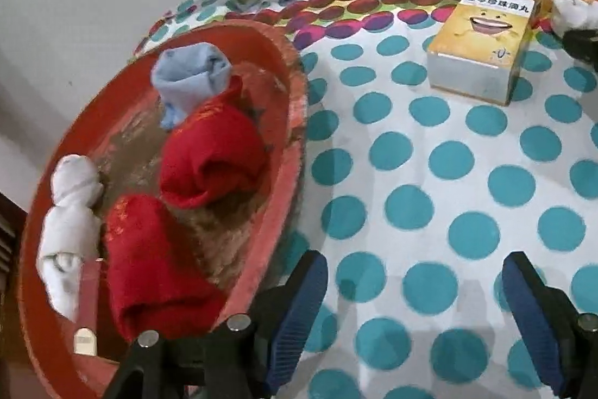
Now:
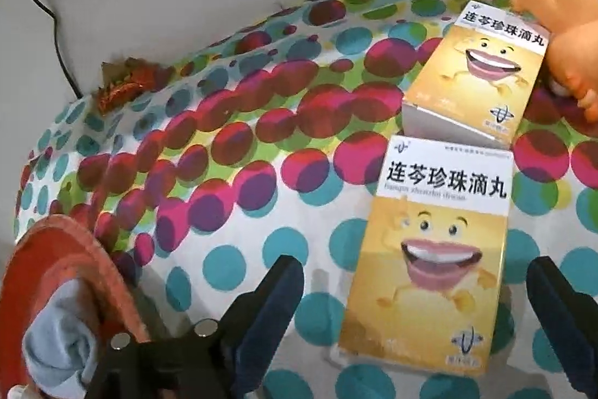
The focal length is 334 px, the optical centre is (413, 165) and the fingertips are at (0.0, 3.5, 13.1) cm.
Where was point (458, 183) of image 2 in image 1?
[503, 4]
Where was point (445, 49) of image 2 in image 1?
out of view
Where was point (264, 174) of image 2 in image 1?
[385, 16]
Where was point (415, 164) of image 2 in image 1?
out of view
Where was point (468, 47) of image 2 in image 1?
out of view
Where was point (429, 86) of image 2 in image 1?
out of view
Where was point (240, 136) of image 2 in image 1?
[370, 2]
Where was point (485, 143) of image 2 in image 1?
out of view
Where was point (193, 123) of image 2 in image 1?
out of view
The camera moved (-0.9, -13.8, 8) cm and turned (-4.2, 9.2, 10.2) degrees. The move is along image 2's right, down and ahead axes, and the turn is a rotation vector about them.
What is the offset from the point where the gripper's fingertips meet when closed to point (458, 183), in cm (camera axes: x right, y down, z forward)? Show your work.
Same point in image 1: (503, 4)
Lens distortion: too large to triangulate
Estimated depth ≈ 12.2 cm
Right of the camera = (x - centre x) × depth / focal length = (458 - 413) × 12.2 / 334 = 1.6 cm
Down from the camera = (y - centre y) × depth / focal length = (183 - 165) × 12.2 / 334 = 0.7 cm
From the fingertips = (right, down, depth) - fingertips = (1.6, 0.7, 12.2) - (0.0, 3.5, 13.1) = (1.6, -2.8, -0.9) cm
Would closing now pinch that exact spot? no
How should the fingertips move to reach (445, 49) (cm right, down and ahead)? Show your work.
Same point in image 1: out of view, so can't triangulate
Estimated depth ≈ 15.4 cm
Right of the camera ≈ 1.6 cm
Down from the camera ≈ -5.6 cm
From the fingertips = (right, down, depth) - fingertips = (1.6, -5.6, 15.4) - (0.0, 3.5, 13.1) = (1.6, -9.1, 2.3) cm
Would closing now pinch that exact spot? no
